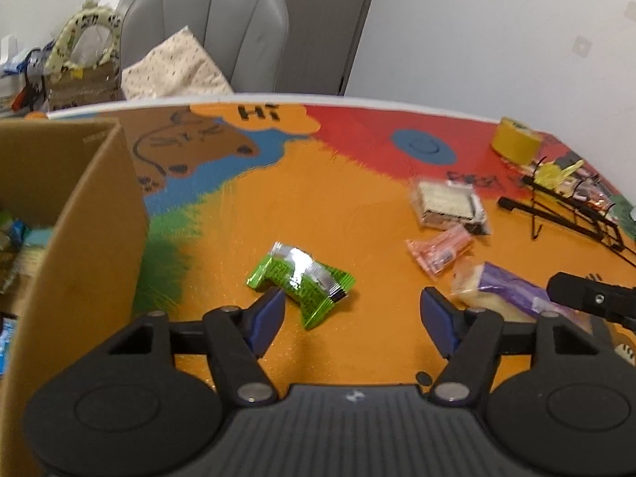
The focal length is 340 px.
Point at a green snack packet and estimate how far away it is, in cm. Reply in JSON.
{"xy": [303, 280], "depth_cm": 20.2}
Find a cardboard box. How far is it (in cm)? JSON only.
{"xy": [86, 237], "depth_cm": 10.8}
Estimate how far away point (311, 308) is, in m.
0.200
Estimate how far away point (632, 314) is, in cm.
11.8
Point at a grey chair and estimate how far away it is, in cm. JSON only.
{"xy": [208, 29], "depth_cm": 78.8}
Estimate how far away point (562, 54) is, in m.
0.746
